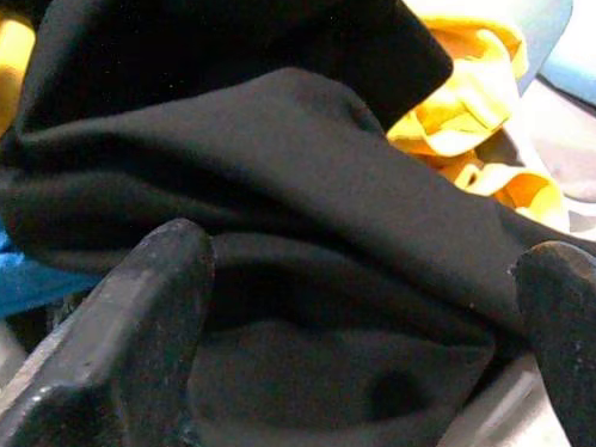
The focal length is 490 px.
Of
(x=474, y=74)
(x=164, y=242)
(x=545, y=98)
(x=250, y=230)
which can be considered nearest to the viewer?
(x=164, y=242)

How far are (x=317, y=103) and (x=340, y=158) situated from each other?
0.079 feet

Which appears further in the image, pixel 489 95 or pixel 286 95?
pixel 489 95

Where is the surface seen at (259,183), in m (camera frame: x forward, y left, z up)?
(0.143, 0.011, 0.011)

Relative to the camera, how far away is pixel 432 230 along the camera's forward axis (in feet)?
0.518

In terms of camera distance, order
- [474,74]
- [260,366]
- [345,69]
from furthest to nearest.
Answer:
1. [474,74]
2. [345,69]
3. [260,366]

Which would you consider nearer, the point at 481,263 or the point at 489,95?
the point at 481,263

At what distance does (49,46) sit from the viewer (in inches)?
5.49

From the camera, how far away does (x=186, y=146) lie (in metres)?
0.139

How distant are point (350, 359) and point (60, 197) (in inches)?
4.48

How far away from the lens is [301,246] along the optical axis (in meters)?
0.158

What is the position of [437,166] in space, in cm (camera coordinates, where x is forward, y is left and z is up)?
(28.4, -8.4, 3.3)

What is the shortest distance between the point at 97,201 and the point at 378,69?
13.7 cm

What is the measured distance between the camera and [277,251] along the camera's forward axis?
157 millimetres

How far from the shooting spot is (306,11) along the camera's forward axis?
0.182 metres

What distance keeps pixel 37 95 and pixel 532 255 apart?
0.134 m

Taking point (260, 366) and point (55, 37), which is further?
point (260, 366)

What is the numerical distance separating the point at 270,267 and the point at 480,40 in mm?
206

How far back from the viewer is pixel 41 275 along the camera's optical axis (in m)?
0.214

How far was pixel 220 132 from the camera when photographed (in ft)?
0.468

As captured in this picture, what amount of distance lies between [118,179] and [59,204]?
0.023 m

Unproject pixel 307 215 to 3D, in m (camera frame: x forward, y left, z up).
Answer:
(0.147, -0.003, 0.002)

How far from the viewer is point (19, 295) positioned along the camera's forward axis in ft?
0.700
